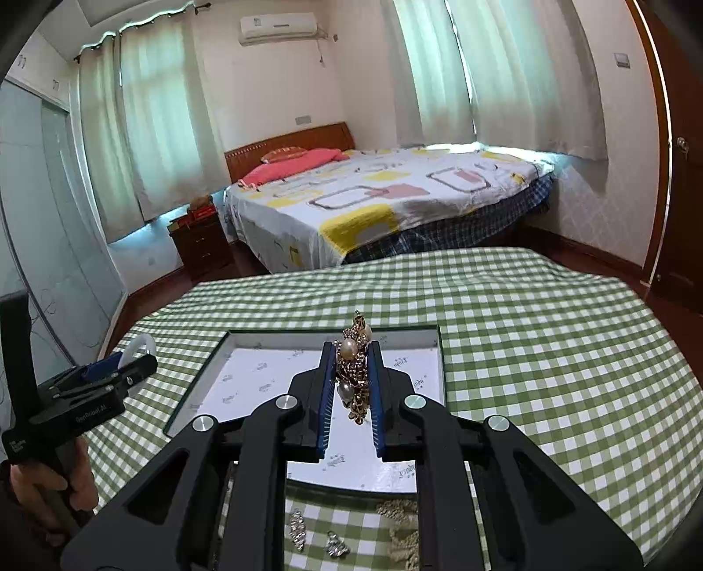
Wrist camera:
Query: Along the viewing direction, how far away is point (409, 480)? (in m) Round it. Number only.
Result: 0.2
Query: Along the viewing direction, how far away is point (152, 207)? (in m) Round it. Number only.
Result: 1.8
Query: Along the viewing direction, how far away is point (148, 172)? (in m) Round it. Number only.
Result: 1.7
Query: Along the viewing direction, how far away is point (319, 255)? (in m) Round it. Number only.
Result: 0.7
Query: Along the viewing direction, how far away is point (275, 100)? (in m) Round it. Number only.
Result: 2.2
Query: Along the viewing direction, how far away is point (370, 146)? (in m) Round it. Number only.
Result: 2.5
